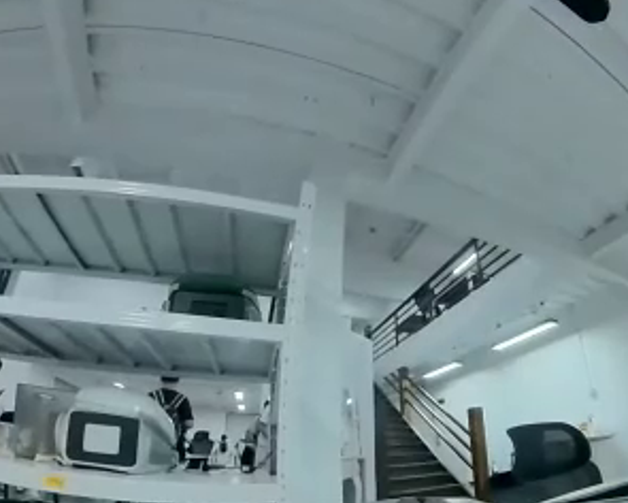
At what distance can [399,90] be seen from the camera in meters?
1.759

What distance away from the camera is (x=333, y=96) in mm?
1862

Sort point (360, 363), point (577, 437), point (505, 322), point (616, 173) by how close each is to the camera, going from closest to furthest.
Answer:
point (577, 437) → point (616, 173) → point (360, 363) → point (505, 322)

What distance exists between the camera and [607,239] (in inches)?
82.49

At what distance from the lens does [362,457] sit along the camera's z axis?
109.01 inches

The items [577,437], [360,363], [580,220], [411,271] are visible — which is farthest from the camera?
[411,271]

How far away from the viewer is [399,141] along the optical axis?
6.461 feet

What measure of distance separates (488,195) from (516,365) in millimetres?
3070

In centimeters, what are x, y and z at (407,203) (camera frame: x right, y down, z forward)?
(59.7, -33.3, 211.0)

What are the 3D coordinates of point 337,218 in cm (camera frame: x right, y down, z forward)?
(11.8, -17.4, 174.7)

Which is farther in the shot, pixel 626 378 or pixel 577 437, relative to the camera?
pixel 626 378

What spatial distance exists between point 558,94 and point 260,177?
1.865 metres

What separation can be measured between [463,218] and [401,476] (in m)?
3.003

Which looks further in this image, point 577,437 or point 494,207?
point 494,207

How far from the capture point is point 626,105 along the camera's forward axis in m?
1.364

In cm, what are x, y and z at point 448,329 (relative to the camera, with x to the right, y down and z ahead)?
(190.2, 107.6, 425.3)

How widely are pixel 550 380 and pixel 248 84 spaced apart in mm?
4504

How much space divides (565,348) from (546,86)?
339.9cm

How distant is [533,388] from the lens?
134.33 inches

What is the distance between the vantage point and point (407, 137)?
1853 millimetres

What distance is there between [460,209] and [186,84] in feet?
6.154

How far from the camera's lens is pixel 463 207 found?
2.172 m

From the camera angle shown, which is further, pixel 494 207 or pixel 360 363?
pixel 360 363
